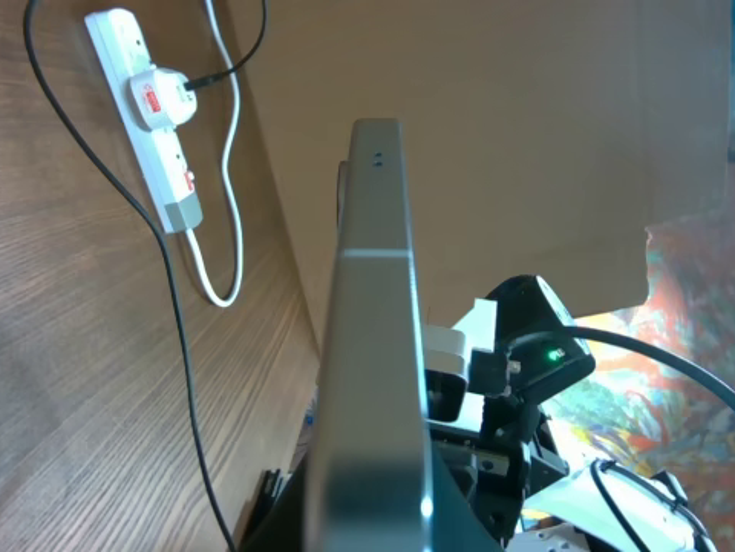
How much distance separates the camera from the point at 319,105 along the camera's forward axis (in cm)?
84.3

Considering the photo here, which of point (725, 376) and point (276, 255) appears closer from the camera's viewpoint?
point (276, 255)

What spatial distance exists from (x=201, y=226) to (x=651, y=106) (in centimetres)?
75.1

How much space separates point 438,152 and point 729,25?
0.498 meters

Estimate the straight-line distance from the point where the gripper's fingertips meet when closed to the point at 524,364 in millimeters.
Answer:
217

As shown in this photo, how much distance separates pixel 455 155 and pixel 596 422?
2489 mm

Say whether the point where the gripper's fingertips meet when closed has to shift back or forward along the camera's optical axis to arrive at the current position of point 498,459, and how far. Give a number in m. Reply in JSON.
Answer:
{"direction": "forward", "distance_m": 0.147}

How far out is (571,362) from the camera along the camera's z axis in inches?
11.30

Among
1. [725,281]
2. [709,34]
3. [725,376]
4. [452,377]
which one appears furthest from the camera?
[725,376]

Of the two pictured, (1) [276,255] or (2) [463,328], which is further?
(1) [276,255]

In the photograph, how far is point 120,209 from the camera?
1.402 ft

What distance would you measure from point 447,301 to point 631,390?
230.3cm

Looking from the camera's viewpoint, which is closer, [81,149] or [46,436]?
[46,436]

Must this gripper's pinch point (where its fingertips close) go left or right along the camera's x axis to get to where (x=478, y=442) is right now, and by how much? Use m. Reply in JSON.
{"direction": "right", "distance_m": 0.056}

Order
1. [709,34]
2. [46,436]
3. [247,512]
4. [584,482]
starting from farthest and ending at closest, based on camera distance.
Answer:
[709,34] > [247,512] > [584,482] > [46,436]

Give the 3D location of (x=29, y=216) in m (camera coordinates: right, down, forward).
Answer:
(-0.224, -0.039, 0.328)

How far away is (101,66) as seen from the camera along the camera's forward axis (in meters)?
0.435

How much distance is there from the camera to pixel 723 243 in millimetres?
2508

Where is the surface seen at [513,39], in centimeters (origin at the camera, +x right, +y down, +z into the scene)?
(23.6, -38.2, 79.6)

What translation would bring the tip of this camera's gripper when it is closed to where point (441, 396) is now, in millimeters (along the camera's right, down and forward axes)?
(33, 18, 120)

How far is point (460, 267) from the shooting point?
93.4 centimetres

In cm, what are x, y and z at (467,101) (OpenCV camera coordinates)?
(16.8, -29.1, 83.0)

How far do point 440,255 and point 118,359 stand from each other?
0.639 metres

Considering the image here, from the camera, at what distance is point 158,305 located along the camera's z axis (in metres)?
0.461

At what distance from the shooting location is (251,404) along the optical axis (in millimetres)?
634

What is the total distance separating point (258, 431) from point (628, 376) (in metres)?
2.644

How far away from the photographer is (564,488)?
0.350 metres
